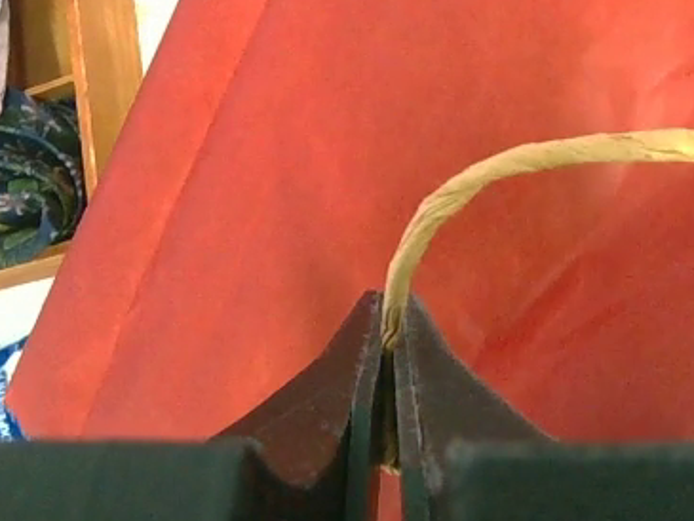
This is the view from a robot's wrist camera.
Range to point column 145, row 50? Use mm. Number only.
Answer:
422
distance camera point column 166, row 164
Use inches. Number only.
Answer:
9.7
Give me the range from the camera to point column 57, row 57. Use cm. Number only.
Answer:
44.0
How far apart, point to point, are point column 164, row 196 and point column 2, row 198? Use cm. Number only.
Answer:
15.2
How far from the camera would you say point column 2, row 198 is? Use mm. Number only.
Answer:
360
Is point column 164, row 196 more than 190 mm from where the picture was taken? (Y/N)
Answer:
Y
